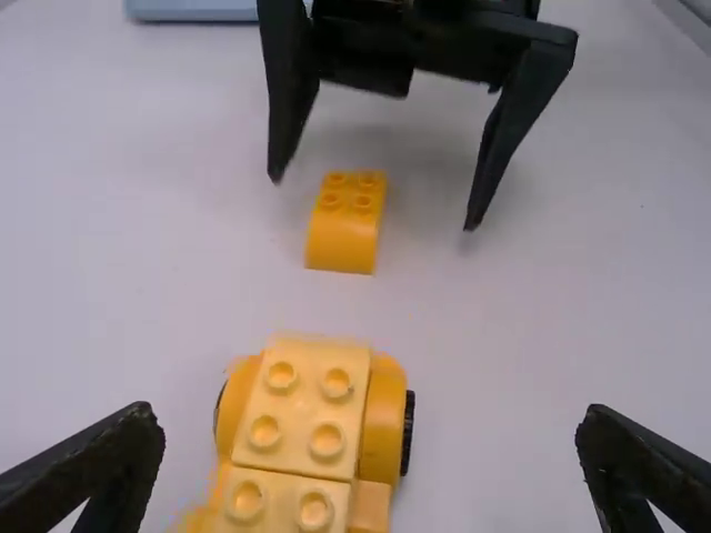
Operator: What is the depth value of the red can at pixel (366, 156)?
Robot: The camera can't see the red can from here.
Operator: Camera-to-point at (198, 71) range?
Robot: 34.7 centimeters
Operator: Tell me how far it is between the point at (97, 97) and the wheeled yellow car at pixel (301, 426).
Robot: 32.5 centimeters
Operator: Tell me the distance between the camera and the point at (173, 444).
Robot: 15.2 centimeters
